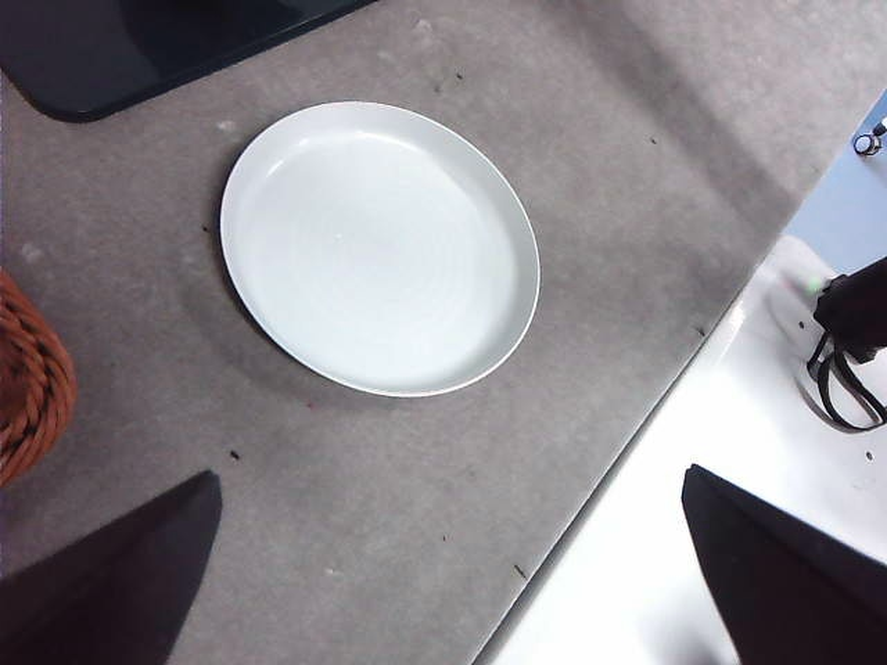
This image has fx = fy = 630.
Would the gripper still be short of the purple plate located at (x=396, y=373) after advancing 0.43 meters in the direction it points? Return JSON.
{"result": null}

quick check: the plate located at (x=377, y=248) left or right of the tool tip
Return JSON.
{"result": "left"}

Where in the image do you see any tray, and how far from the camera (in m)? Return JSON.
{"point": [83, 57], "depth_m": 0.34}

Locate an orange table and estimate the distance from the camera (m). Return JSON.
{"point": null, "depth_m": null}

